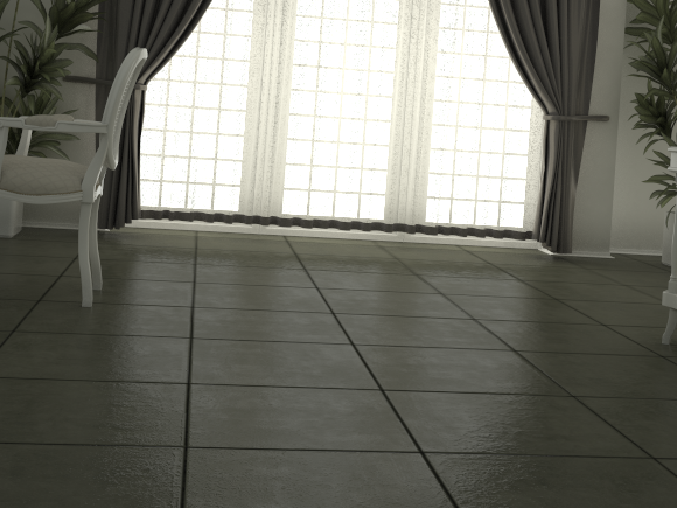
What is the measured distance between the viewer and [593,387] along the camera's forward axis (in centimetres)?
347

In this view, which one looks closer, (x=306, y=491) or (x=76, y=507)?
(x=76, y=507)

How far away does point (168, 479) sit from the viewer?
2.38 meters

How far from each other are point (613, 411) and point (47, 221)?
440cm

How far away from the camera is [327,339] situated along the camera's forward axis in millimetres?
3917

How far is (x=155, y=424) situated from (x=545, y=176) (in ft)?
14.7

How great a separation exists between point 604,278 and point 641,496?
12.2 feet

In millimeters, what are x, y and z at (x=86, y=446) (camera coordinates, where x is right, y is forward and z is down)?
(-597, 2553, 450)

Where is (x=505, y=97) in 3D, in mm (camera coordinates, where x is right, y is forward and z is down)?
(1134, 6883, -1052)

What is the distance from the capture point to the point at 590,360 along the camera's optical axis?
3.87 meters

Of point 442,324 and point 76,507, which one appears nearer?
point 76,507

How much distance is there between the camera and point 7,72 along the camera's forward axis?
645 centimetres

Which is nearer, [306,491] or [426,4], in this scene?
[306,491]

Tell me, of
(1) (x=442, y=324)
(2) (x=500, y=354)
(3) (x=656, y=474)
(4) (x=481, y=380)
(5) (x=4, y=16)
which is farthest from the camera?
(5) (x=4, y=16)

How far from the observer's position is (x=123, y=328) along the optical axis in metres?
3.85

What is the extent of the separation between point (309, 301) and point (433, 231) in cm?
234

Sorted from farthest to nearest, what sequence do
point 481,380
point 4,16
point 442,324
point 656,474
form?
point 4,16
point 442,324
point 481,380
point 656,474

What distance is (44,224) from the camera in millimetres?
6615

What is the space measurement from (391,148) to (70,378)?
13.0 ft

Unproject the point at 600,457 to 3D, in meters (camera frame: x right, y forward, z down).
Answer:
(0.67, 2.74, 0.52)

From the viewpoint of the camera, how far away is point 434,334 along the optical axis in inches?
163

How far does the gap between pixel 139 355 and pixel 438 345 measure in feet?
3.71

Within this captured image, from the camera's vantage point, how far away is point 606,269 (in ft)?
21.4
